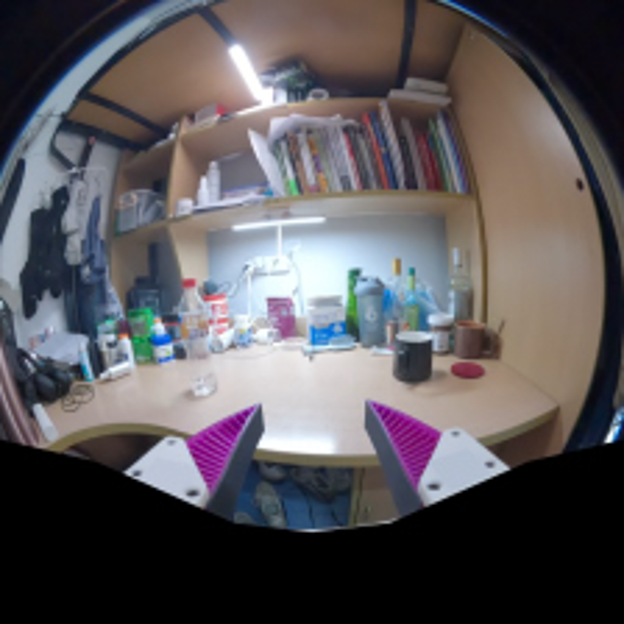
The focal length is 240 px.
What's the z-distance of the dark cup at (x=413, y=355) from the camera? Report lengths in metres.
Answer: About 0.49m.
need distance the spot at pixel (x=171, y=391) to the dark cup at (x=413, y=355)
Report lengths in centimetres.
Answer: Best guess: 55cm.
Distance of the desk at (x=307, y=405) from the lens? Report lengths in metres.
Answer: It's roughly 0.44m from the lens.
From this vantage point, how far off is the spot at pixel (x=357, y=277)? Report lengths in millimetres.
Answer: The depth is 832mm.
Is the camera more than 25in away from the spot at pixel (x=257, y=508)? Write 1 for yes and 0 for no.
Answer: 1
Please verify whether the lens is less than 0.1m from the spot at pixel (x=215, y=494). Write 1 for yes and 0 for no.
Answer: 1
